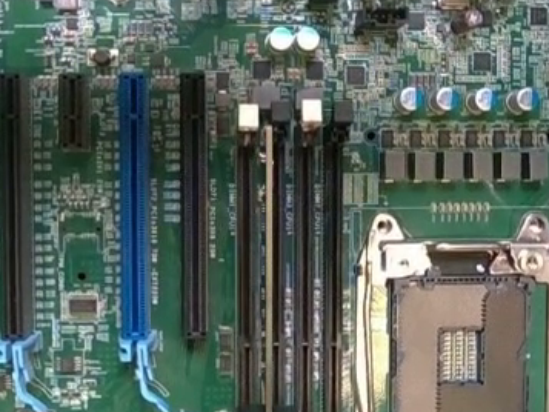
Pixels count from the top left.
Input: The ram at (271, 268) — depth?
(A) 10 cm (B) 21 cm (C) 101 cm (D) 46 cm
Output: (B)
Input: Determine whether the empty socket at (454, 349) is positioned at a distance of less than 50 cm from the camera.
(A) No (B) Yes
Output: (B)
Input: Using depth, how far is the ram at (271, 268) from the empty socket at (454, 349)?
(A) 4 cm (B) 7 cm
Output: (B)
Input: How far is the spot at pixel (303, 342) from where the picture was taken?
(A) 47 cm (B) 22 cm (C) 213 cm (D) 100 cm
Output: (B)
